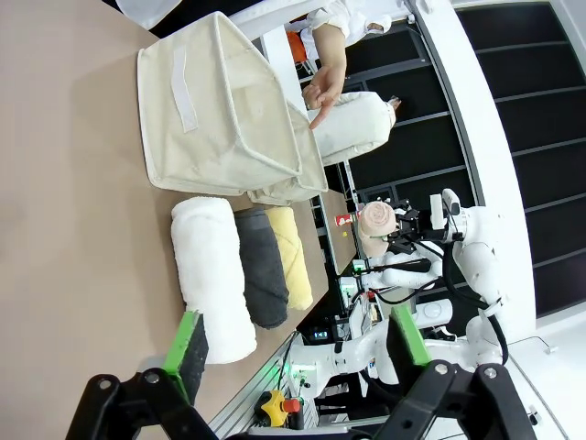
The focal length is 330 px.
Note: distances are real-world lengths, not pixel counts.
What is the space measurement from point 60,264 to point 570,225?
4.727 metres

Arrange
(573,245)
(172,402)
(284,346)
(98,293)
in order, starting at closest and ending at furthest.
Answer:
(172,402) → (98,293) → (284,346) → (573,245)

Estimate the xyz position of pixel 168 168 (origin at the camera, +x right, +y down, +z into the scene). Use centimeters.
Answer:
(-15.6, -7.2, 39.7)

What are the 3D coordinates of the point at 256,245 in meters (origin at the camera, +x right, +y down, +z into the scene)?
(-0.058, 0.033, 0.539)

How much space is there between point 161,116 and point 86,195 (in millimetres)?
152

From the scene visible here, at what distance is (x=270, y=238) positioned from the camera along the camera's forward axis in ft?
1.839

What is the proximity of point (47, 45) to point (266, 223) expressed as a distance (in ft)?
1.413

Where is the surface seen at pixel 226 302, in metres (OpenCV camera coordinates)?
(-0.080, 0.093, 0.390)

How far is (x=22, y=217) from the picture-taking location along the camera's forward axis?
21.3 centimetres

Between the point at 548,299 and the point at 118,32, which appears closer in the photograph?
the point at 118,32

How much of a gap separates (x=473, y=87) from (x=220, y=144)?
4.054m

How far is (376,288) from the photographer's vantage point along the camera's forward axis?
2.326 meters

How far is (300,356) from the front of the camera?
105.9cm

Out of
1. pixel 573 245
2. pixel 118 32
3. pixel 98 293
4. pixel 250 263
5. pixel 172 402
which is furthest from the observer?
pixel 573 245

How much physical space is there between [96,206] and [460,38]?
441.9cm

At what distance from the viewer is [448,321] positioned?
387.9cm

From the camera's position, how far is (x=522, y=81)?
3.155 meters

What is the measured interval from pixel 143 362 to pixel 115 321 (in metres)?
0.057

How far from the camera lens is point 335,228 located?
2417mm

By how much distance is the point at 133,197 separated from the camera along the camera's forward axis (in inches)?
14.19

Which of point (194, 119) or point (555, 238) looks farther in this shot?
point (555, 238)

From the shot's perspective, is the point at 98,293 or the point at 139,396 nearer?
the point at 139,396

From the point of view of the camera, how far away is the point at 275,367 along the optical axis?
946mm
